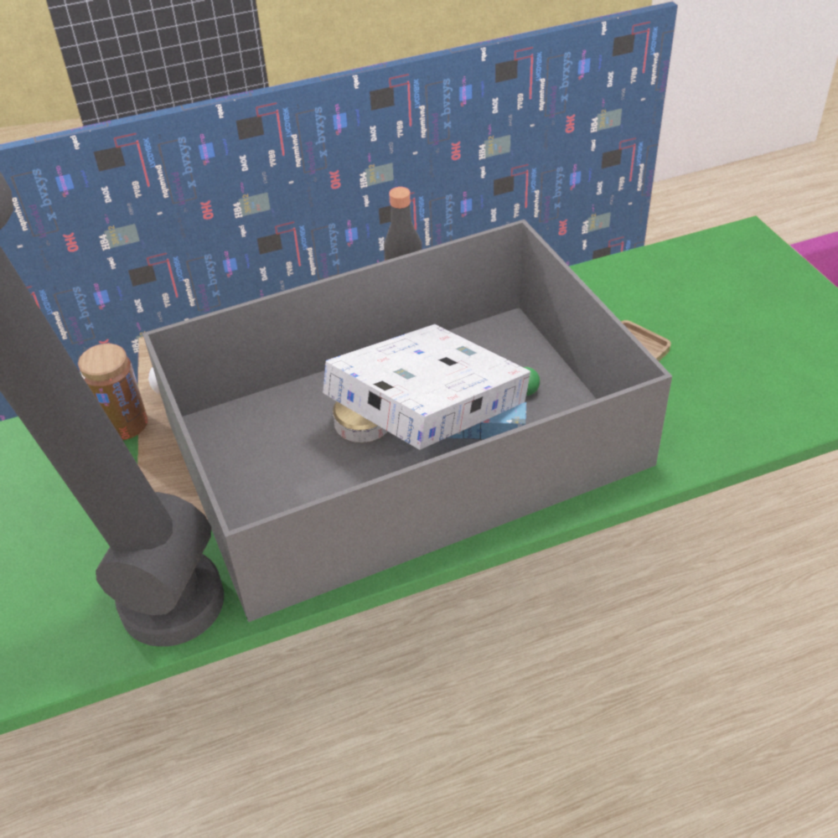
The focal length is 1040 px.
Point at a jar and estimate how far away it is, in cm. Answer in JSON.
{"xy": [115, 388], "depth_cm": 145.5}
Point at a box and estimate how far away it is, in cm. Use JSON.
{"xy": [426, 385], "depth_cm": 139.5}
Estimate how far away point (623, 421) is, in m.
1.354
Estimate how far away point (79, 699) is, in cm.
123.8
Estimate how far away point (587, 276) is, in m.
1.770
